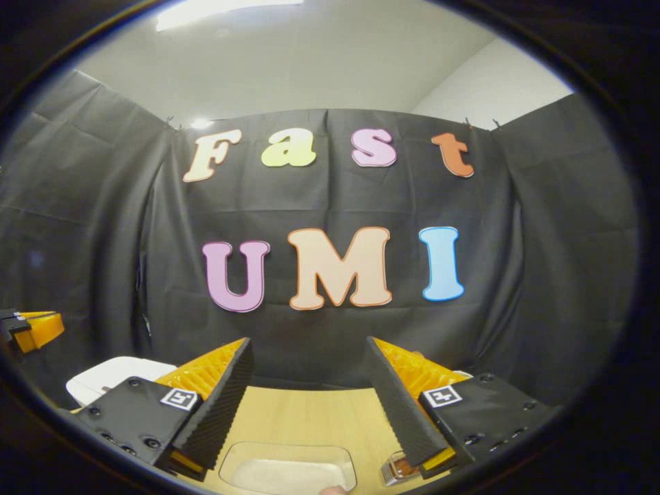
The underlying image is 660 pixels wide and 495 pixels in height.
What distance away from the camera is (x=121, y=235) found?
0.612 metres

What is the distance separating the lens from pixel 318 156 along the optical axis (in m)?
0.897

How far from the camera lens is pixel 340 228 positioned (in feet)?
2.715

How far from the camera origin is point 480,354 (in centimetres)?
66.1

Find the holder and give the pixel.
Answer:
(397,470)

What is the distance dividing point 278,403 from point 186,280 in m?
0.598

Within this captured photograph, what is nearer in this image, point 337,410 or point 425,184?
point 337,410

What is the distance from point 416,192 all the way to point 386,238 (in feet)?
0.962

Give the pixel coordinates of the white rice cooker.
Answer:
(104, 377)

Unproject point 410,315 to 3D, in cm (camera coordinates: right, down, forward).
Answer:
(30.3, 27.9, 74.6)

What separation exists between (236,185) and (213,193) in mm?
104

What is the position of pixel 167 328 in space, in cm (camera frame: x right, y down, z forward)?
(-60.6, 34.6, 61.5)

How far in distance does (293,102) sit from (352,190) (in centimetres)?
158.3

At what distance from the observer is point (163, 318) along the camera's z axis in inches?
24.16

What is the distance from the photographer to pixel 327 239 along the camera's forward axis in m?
0.808

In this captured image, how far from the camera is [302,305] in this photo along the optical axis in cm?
75.4

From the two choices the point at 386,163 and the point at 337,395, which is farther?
the point at 386,163

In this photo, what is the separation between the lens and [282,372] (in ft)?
2.348

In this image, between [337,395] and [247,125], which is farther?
[247,125]
